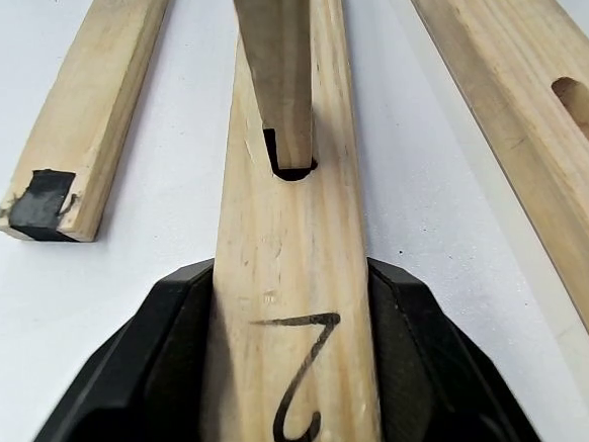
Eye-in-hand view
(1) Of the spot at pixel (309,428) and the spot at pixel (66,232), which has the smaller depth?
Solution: spot at pixel (309,428)
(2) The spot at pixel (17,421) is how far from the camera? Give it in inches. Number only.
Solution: 3.4
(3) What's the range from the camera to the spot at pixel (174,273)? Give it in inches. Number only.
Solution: 3.2
